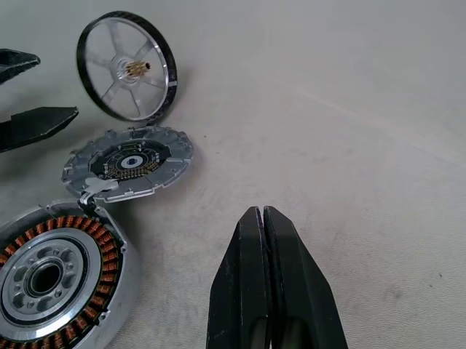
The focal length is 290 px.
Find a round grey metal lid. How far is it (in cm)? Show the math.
Position in the image: (124, 165)
Edges: (62, 171), (192, 157)
Size in pixels = sqrt((192 - 62)^2 + (171 - 157)^2) = 131 px
Physical size: about 8.6 cm
Depth = focal length * physical size / size in pixels = 290 * 8.6 / 131 = 19.0 cm
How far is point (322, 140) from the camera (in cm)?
21.2
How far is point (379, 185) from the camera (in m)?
0.184
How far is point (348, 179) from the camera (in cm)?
18.9
